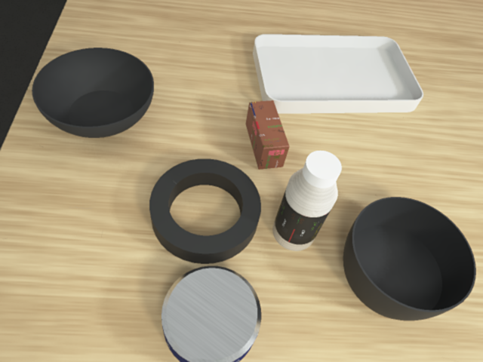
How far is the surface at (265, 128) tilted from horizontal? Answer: about 0 degrees
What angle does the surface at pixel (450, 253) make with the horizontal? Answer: about 82 degrees
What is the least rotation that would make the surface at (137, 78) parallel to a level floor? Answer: about 60 degrees
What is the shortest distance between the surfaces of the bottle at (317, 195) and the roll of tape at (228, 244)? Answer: about 16 millimetres
